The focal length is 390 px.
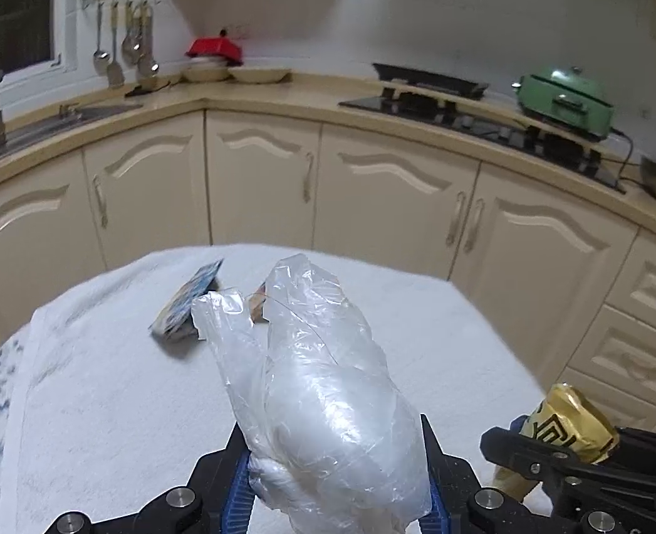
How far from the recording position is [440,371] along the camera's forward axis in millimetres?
336

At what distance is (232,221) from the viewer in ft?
4.164

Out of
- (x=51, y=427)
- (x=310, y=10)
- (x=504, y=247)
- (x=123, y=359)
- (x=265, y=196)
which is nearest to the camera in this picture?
(x=51, y=427)

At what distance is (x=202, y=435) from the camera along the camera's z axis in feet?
0.879

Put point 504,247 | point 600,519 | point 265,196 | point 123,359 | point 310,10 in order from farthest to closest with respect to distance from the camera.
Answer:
point 310,10 > point 265,196 > point 504,247 > point 123,359 > point 600,519

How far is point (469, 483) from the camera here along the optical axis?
0.082m

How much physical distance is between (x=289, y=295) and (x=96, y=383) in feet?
0.858

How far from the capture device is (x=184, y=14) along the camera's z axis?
4.729ft

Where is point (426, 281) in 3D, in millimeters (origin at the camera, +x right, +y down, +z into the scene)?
(111, 15, 444)

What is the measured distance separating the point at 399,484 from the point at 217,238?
1.327 meters

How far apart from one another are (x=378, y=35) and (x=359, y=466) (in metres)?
1.547

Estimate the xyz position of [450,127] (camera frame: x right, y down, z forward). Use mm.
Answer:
(292, -350, 910)

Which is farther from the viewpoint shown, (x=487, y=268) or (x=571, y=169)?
(x=487, y=268)

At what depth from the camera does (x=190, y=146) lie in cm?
111.3

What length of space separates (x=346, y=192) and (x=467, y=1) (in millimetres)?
867

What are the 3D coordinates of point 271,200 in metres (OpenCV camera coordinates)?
(-0.164, -0.196, 1.158)

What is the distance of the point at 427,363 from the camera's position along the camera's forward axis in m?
0.346

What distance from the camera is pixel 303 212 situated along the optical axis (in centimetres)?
112.8

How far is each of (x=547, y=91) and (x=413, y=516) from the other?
3.156 ft

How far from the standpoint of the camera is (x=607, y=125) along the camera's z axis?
74.3cm

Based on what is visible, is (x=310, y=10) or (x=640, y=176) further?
(x=310, y=10)

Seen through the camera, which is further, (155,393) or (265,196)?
(265,196)

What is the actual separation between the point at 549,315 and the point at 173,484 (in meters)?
0.951
